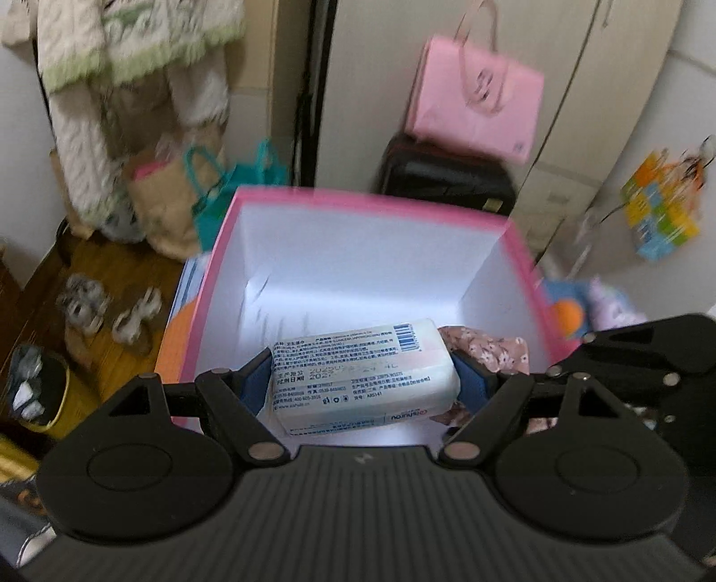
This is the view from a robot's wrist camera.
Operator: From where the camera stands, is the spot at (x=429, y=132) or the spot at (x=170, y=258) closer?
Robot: The spot at (x=429, y=132).
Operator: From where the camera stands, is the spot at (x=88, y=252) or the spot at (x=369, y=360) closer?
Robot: The spot at (x=369, y=360).
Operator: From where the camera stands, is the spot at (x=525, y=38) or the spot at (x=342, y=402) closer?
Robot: The spot at (x=342, y=402).
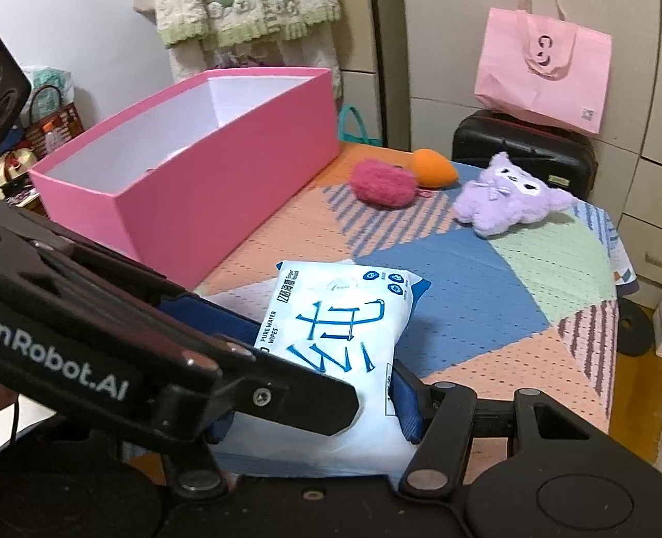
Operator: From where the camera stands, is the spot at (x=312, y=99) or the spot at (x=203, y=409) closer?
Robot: The spot at (x=203, y=409).
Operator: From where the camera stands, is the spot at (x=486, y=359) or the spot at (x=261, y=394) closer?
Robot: The spot at (x=261, y=394).
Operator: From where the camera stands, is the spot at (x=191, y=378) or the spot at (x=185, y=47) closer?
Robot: The spot at (x=191, y=378).
